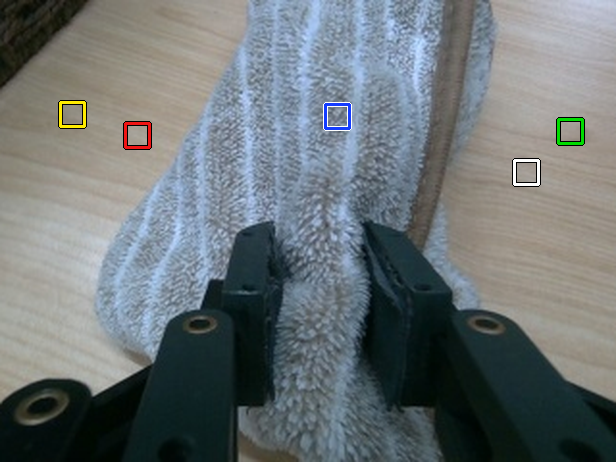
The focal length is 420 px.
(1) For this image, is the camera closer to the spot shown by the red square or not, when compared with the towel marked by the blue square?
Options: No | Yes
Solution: No
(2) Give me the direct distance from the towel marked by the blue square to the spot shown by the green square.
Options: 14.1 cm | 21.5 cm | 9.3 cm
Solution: 14.1 cm
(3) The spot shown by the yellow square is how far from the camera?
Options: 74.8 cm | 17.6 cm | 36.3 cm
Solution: 17.6 cm
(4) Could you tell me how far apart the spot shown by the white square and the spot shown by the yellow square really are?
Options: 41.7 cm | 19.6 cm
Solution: 19.6 cm
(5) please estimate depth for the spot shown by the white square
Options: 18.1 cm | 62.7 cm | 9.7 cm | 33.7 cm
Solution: 18.1 cm
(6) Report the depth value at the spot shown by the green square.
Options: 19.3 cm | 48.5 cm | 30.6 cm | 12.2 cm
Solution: 19.3 cm
